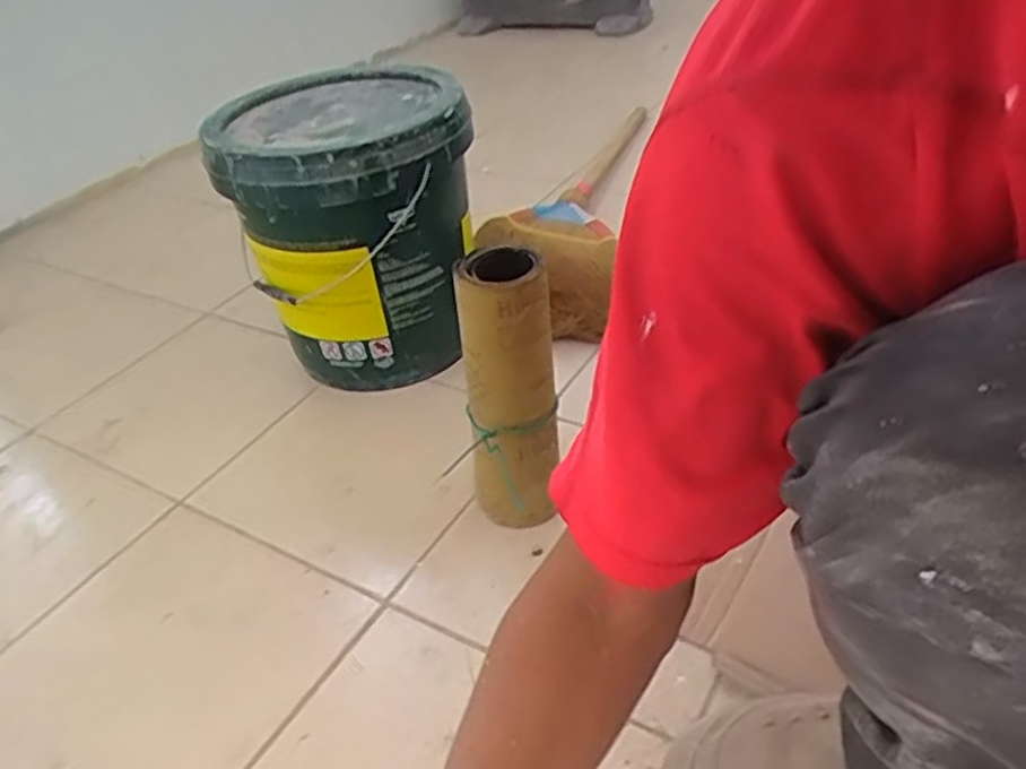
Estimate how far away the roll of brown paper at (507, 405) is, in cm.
72.8
